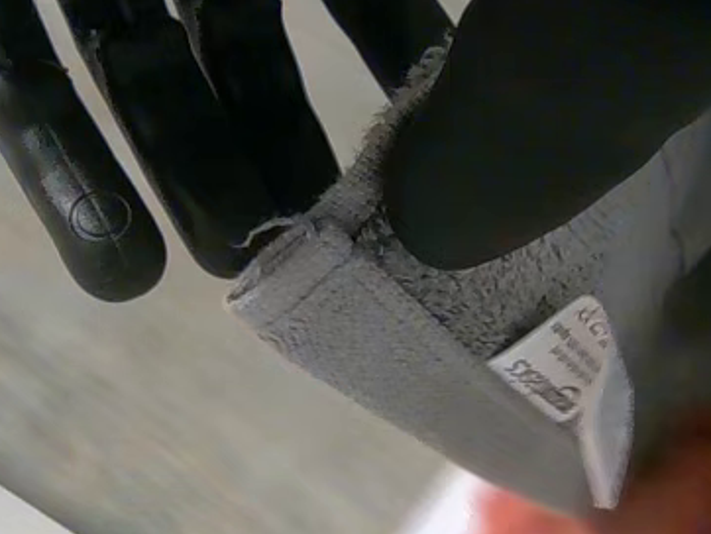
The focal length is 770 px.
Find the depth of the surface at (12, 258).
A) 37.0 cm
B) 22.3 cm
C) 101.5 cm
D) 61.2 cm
D

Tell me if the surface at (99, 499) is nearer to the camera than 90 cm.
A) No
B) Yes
B

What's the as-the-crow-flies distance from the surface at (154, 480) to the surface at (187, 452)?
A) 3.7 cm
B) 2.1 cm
A

